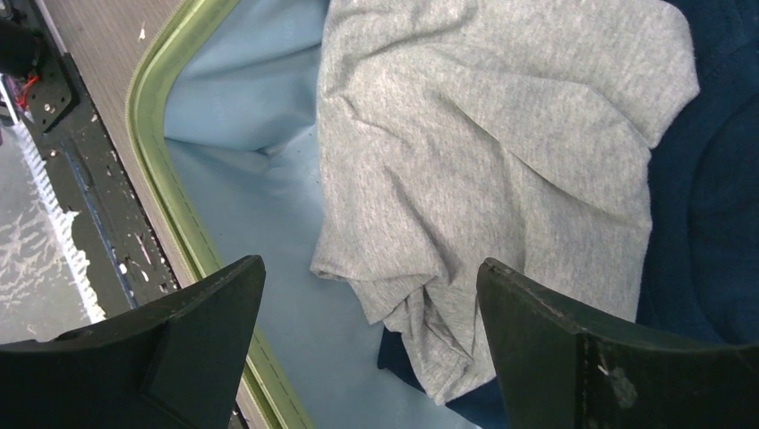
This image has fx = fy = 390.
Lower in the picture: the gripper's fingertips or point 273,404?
In the picture, point 273,404 appears lower than the gripper's fingertips.
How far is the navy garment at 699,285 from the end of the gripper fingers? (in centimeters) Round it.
The straight-line distance between the gripper tips and the navy garment at 699,285 is 18 centimeters.
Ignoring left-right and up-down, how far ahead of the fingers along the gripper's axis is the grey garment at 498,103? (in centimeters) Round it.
The forward offset of the grey garment at 498,103 from the gripper's fingertips along the approach axis is 10 centimeters.
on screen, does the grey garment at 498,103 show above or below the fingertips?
The grey garment at 498,103 appears above the fingertips in the picture.
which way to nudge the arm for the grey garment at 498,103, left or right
Compared with the jaws, the grey garment at 498,103 is off to the right.
